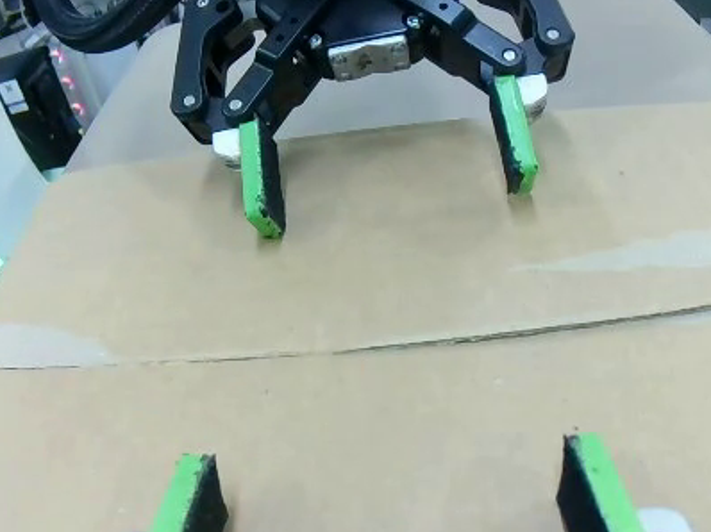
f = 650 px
The distance from the camera to the point at 147,83 is 0.593 meters.
The depth at the point at 33,200 is 0.631 meters.
Compared with the point at 122,115, the point at 65,83 is farther from the lens by 1.402 meters.
The actual distance between the point at 122,115 and the point at 147,83 is close to 0.063 meters.
